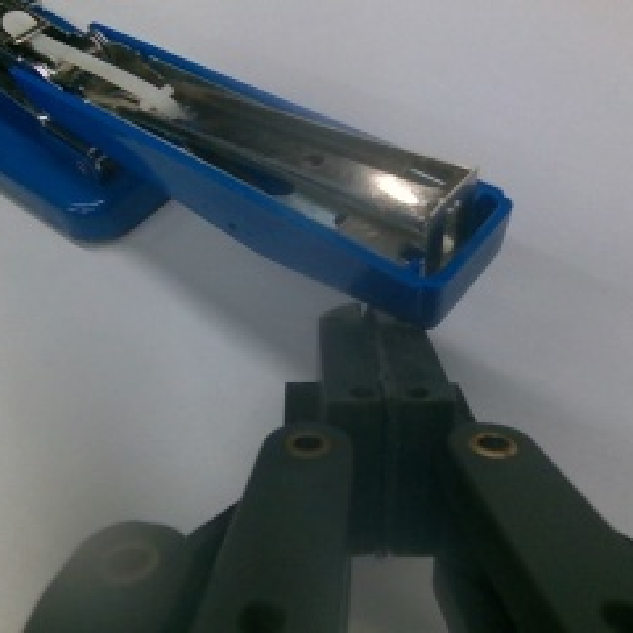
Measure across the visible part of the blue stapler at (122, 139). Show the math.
Physical size ~ 4.8 cm
Endpoints: (83, 240), (158, 48)
Size in the image = sqrt((158 - 83)**2 + (240 - 48)**2) = 206 px
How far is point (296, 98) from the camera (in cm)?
17.1
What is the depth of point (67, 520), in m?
0.105
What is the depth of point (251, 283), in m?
0.133
